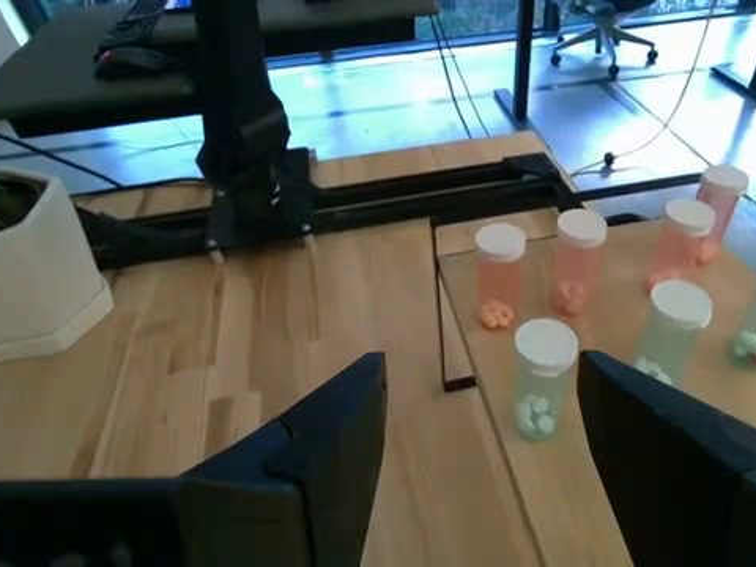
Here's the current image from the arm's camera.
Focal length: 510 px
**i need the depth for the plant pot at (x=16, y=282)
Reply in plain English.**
Seen from the camera, the plant pot at (x=16, y=282) lies at a depth of 17.3in.

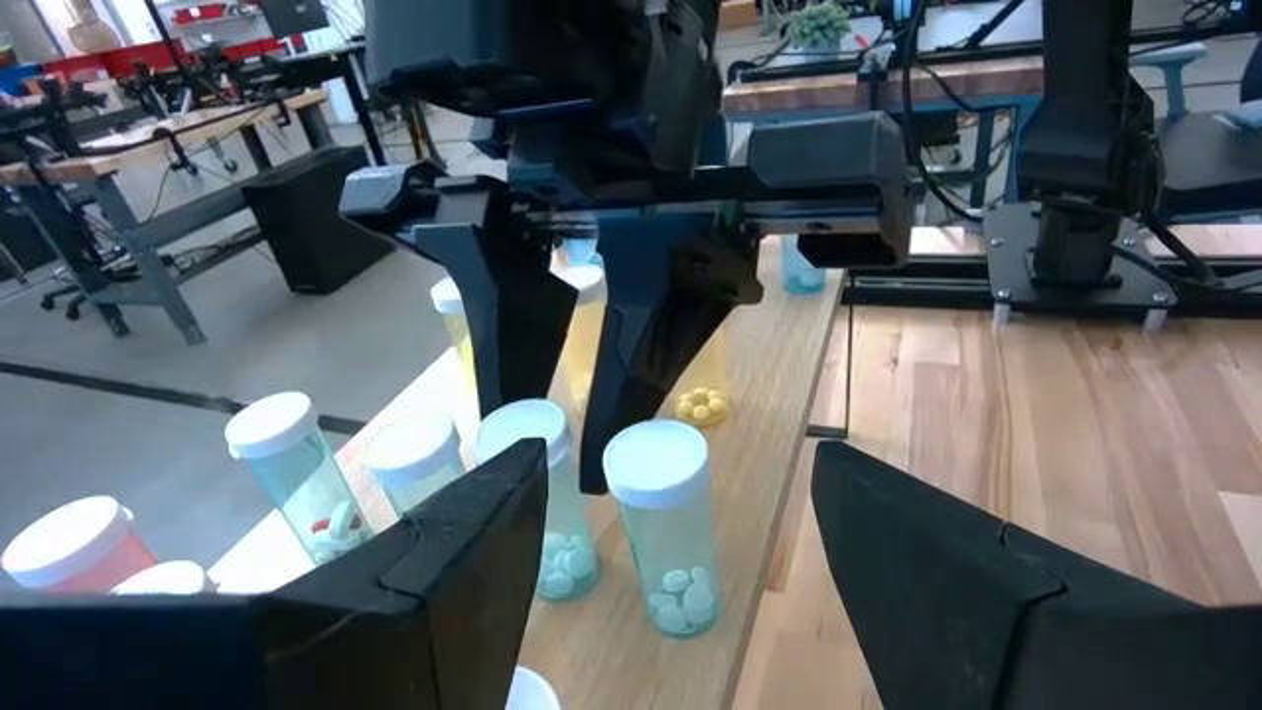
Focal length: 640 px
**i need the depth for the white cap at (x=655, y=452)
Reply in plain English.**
Seen from the camera, the white cap at (x=655, y=452) lies at a depth of 6.2in.

